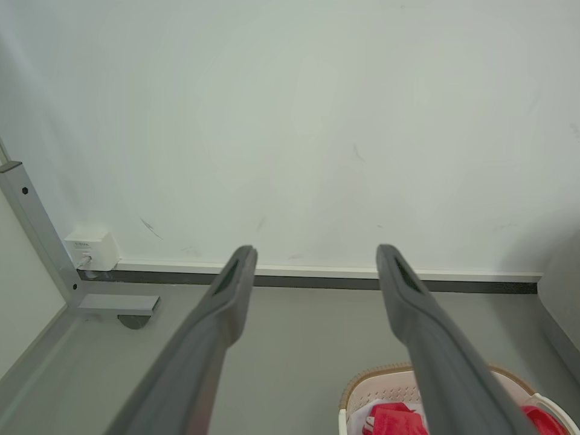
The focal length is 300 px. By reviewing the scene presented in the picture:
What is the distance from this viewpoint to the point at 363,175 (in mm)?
615

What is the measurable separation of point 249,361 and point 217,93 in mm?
532

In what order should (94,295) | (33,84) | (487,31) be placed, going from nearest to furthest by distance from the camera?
(487,31)
(33,84)
(94,295)

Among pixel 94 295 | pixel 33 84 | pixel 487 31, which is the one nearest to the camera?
pixel 487 31

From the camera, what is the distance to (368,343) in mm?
632

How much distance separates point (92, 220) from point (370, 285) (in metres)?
0.709

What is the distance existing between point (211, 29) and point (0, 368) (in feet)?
2.205

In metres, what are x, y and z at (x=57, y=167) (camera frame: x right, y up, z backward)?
(-0.503, 0.109, -0.657)

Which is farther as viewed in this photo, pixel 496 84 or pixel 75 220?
pixel 75 220

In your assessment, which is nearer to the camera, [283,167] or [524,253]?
[283,167]

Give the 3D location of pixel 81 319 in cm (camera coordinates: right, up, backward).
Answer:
(-49.1, -24.2, -69.9)

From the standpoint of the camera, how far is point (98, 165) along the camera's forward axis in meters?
0.650

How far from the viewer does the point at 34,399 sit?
544 mm

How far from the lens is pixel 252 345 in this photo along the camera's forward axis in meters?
0.635

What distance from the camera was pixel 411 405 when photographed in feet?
1.494

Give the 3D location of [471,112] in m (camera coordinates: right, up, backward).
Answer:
(0.341, 0.198, -0.536)

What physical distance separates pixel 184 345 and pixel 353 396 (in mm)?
430

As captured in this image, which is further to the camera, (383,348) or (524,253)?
(524,253)

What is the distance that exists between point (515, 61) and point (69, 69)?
79.5 centimetres

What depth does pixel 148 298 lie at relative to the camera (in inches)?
25.82

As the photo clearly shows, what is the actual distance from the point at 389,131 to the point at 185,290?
62.8 cm

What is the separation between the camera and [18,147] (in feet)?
2.098

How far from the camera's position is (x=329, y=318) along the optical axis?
2.289 feet
